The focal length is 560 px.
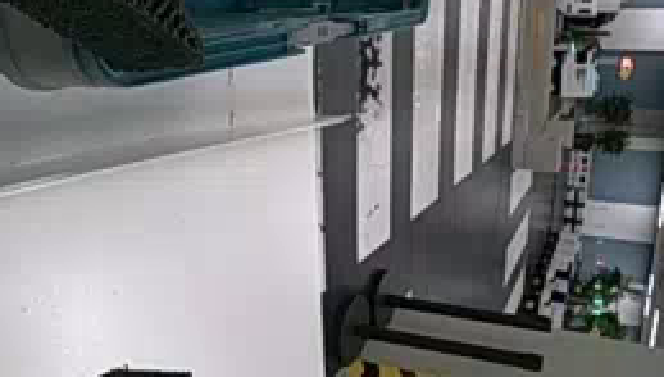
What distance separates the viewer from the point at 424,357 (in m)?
2.617

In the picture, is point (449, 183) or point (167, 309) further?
point (449, 183)

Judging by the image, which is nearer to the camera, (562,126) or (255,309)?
(255,309)

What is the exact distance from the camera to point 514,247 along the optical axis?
291.64 inches

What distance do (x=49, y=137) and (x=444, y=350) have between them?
2.218m

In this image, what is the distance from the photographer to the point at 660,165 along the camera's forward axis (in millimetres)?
11987

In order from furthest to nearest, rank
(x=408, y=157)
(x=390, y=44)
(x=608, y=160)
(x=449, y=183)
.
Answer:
(x=608, y=160), (x=449, y=183), (x=408, y=157), (x=390, y=44)

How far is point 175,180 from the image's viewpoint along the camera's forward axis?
1.406 ft

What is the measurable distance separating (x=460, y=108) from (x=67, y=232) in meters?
3.884

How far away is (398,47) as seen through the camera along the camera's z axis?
9.303ft

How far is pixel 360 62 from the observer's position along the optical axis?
2.446 m

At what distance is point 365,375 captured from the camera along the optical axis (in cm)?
258.7

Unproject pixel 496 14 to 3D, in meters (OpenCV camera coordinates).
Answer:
(1.453, -1.538, 4.808)

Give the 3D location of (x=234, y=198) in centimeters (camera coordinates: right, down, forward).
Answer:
(-8.2, 0.9, 49.5)

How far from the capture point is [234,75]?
0.487 meters

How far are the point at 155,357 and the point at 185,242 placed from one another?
88 mm

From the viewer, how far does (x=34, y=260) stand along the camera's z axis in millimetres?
335

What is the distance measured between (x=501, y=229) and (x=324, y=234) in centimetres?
438.8

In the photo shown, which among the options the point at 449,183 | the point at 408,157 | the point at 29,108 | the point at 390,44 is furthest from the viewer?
the point at 449,183

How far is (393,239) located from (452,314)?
540 millimetres

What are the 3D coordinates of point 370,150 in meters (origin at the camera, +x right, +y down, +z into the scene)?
(0.190, -0.180, 2.636)

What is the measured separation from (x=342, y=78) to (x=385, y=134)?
0.561m

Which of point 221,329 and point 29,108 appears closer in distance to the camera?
point 29,108
